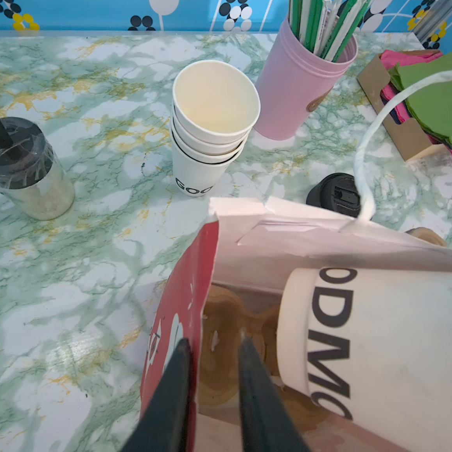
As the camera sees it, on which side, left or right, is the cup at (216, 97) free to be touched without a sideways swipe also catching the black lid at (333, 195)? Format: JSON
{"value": "left"}
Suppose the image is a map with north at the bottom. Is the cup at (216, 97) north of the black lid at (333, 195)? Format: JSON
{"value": "no"}
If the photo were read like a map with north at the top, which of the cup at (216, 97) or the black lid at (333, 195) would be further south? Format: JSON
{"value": "the black lid"}
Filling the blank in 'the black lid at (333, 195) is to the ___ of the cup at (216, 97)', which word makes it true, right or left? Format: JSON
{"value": "right"}
